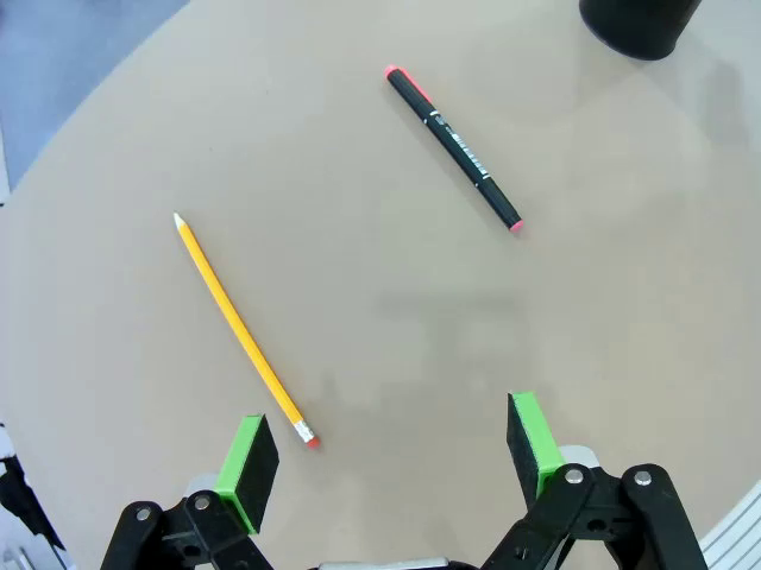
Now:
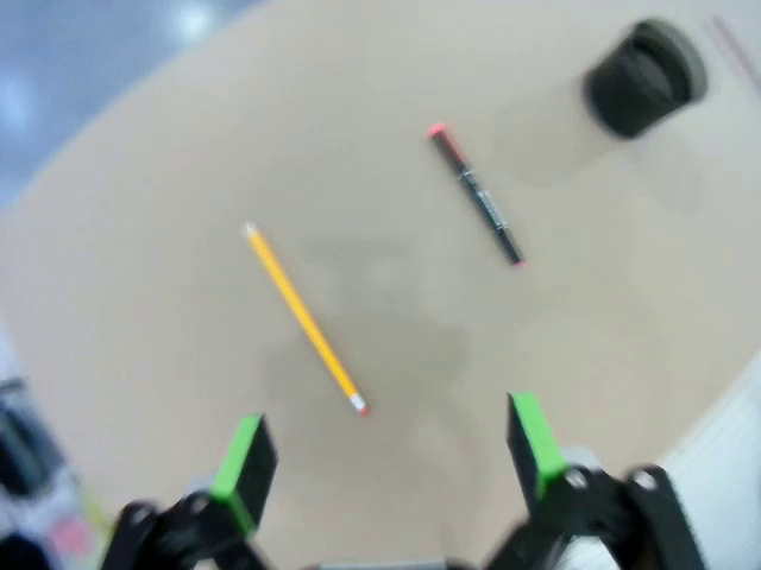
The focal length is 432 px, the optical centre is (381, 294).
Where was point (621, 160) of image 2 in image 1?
[643, 83]
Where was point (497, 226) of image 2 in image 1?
[481, 176]
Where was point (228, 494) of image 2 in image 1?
on the gripper
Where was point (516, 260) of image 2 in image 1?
[511, 221]
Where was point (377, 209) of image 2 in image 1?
[321, 176]
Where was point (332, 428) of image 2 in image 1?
hidden
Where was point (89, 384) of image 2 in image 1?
[39, 407]
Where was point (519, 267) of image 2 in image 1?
[516, 230]
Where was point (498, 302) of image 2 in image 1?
[494, 281]
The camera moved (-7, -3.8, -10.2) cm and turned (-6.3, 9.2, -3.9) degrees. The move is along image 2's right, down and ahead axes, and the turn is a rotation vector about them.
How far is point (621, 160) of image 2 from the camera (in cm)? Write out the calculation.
Match in image 1: (643, 83)
Lens distortion: too large to triangulate
Estimated depth ≈ 35.2 cm
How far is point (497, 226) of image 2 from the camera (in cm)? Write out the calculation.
Match in image 1: (481, 176)
Lens distortion: small
With the camera's turn undone = (481, 176) rotated by (6.3, -9.2, 3.9) degrees = (422, 132)
Parallax in y = 132 − 226 = -94 px
Pixels from centre = 132 − 294 = -162 px
Depth = (focal length × move down − pixels from centre × move ahead) / parallax = (432 × (-3.8) − (-162) × (-10.2)) / (-94) = (-1641.6 − 1652.4) / (-94) = -3294 / (-94) = 35.0 cm
